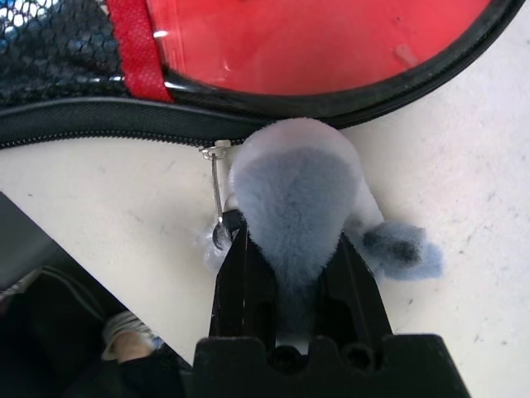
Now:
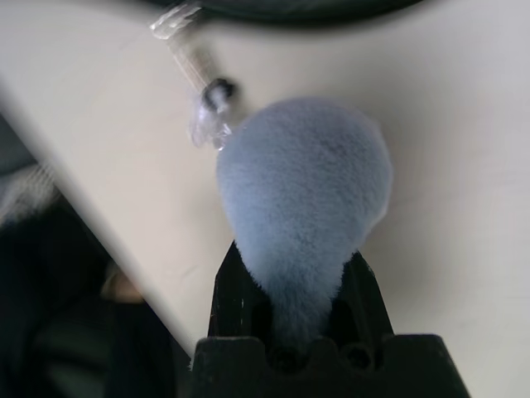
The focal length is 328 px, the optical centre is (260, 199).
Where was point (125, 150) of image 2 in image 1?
[158, 228]
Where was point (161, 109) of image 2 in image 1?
[191, 181]
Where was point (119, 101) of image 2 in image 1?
[147, 180]
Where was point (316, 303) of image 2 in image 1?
moved
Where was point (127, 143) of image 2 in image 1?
[160, 221]
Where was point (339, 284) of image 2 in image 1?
on the gripper
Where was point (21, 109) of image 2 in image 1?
[40, 205]
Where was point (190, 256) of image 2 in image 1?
hidden
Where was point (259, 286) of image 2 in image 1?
on the gripper
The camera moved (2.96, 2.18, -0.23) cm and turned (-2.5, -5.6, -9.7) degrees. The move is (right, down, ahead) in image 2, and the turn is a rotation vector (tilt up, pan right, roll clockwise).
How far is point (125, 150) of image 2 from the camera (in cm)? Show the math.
In image 1: (158, 228)
Lens distortion: small
With the camera's turn undone = (158, 228) rotated by (2.5, 5.6, 9.7) degrees = (190, 199)
Disparity in x = 190 − 125 = 65 px
Pixels from centre = 190 − 260 = -70 px
Depth = (focal length × move right − pixels from centre × move ahead) / disparity = (328 × 2.96 − (-70) × (-0.23)) / 65 = (970.88 − 16.1) / 65 = 954.78 / 65 = 14.7 cm
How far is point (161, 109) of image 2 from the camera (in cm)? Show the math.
In image 1: (191, 181)
Lens distortion: small
With the camera's turn undone = (191, 181) rotated by (2.5, 5.6, 9.7) degrees = (229, 158)
Disparity in x = 229 − 161 = 68 px
Pixels from centre = 229 − 260 = -31 px
Depth = (focal length × move right − pixels from centre × move ahead) / disparity = (328 × 2.96 − (-31) × (-0.23)) / 68 = (970.88 − 7.13) / 68 = 963.75 / 68 = 14.2 cm
